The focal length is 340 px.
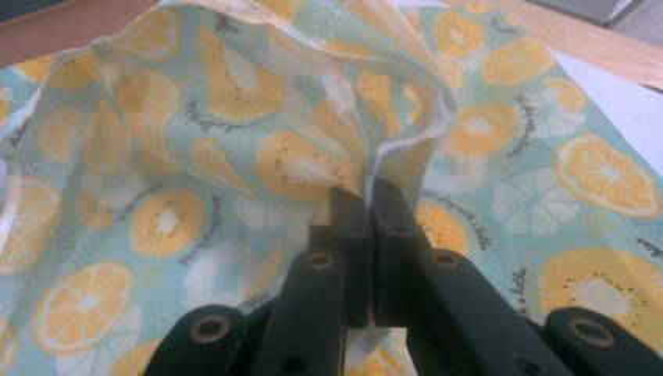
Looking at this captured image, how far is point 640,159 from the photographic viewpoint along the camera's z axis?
0.186 meters

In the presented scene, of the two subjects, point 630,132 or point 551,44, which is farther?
point 551,44

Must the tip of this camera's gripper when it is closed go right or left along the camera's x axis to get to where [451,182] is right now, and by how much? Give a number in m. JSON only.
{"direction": "right", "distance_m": 0.064}

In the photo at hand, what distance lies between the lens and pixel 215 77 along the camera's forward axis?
0.519ft

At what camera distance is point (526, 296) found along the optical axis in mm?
158

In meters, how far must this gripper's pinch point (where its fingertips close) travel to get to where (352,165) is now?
0.015

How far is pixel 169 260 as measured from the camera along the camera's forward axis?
186 millimetres

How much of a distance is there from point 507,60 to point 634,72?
137 mm

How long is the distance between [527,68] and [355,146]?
18.9cm

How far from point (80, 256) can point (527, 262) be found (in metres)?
0.238

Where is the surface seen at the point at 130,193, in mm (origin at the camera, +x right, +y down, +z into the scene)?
(-119, 4, 201)

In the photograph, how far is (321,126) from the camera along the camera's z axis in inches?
5.15

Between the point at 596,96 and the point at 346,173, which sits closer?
the point at 346,173

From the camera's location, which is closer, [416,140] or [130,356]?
[416,140]

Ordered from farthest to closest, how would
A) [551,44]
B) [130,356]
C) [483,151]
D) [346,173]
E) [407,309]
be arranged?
[551,44] > [483,151] > [130,356] > [346,173] > [407,309]

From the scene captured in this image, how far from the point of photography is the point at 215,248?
7.24 inches

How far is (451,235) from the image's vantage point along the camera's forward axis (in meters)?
0.184

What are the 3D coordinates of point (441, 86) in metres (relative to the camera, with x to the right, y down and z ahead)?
(0.042, -0.038, 0.128)

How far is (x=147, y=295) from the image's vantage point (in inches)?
6.99

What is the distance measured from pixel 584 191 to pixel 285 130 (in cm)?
15.7

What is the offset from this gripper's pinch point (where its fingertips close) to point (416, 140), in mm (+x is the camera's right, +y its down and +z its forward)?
(20, -22, 2)

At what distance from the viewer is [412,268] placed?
0.240ft

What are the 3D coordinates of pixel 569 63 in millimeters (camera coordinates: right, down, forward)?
(195, -101, 274)

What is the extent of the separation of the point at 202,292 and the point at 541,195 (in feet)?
0.613

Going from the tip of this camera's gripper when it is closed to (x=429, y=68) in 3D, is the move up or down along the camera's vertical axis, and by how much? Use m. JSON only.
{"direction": "up", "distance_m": 0.052}

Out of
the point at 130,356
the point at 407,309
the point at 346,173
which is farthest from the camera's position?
the point at 130,356
